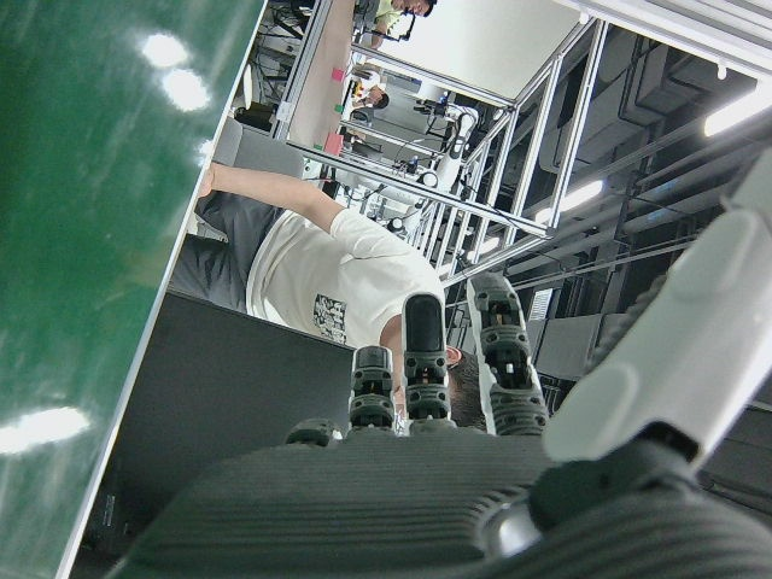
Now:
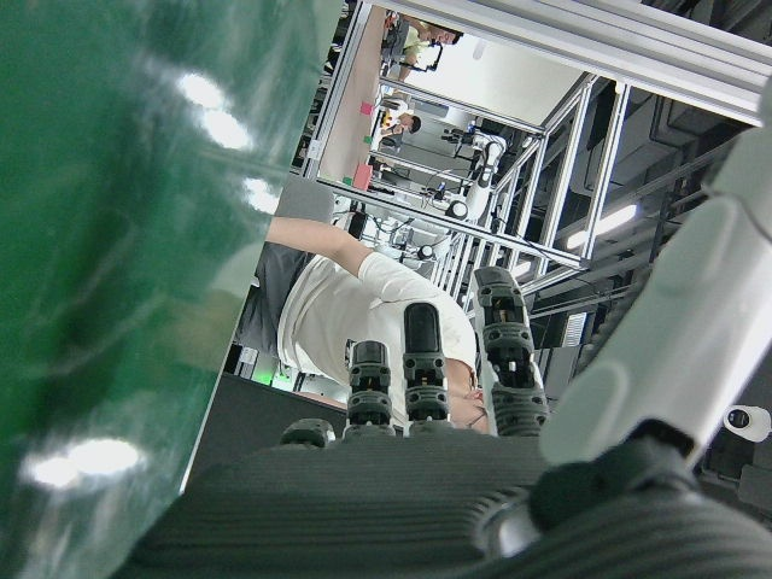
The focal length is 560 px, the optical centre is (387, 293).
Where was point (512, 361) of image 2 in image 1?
moved
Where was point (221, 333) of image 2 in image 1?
[195, 163]
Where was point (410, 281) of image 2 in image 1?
[382, 238]
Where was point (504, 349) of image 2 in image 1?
moved
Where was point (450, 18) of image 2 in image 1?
out of view
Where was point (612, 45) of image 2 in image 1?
out of view
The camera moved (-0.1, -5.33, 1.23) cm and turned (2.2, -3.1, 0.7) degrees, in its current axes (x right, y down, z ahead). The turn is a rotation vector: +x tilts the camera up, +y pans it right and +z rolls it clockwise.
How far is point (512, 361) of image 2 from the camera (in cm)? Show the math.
Match in image 1: it moved, so can't triangulate
Depth ≈ 20.9 cm
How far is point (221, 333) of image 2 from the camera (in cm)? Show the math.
Match in image 1: (195, 163)
Lens distortion: small
Corrected for the turn = (195, 163) rotated by (-2.2, 3.1, -0.7) degrees = (228, 190)
Shift in y = 190 - 333 = -143 px
Pixels from centre = 190 - 293 = -103 px
Depth = (focal length * move down - pixels from centre * move ahead) / shift = (560 * (-5.33) - (-103) * 1.23) / (-143) = (-2984.8 - (-126.69)) / (-143) = -2858.11 / (-143) = 20.0 cm
